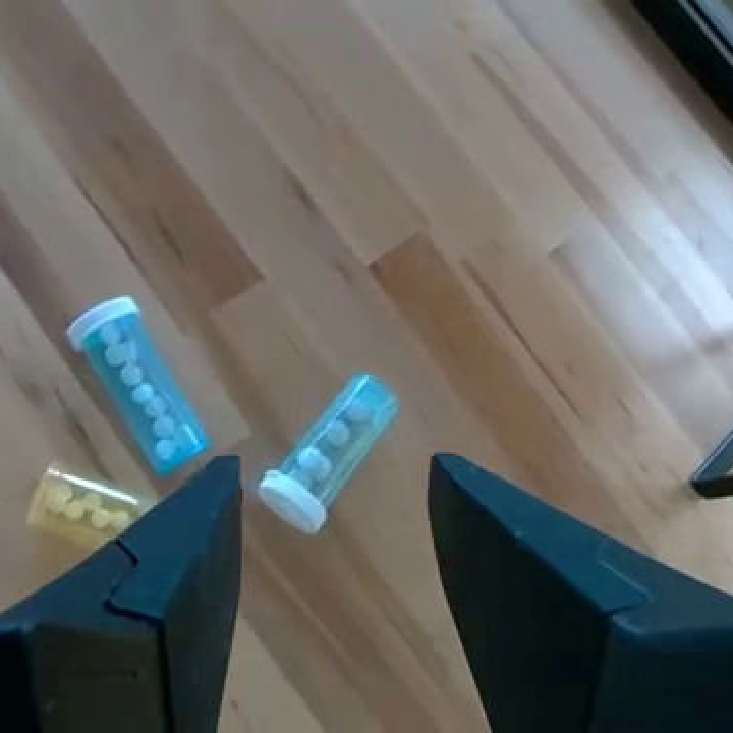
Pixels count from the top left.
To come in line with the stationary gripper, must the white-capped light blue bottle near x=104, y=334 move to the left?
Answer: Nope.
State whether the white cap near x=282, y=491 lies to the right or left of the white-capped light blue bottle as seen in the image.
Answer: Right.
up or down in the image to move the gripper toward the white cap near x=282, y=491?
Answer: Down.
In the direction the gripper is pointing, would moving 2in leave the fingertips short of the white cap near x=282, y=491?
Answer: Yep.
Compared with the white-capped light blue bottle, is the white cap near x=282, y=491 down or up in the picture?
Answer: Down.
